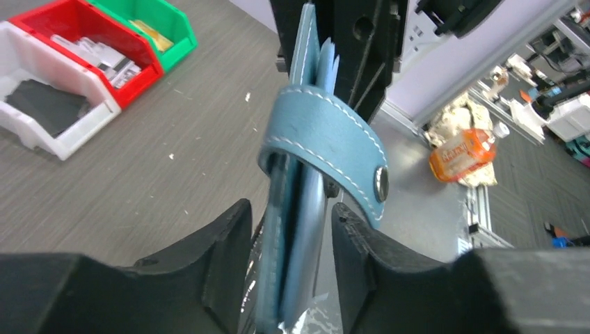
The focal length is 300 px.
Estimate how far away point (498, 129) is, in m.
0.72
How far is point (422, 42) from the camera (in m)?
0.46
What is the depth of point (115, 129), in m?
0.50
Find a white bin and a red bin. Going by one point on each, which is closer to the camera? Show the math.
White bin: at (31, 60), depth ≈ 46.1 cm
Red bin: at (70, 19), depth ≈ 51.5 cm
Depths: 46.1 < 51.5
Closer: white bin
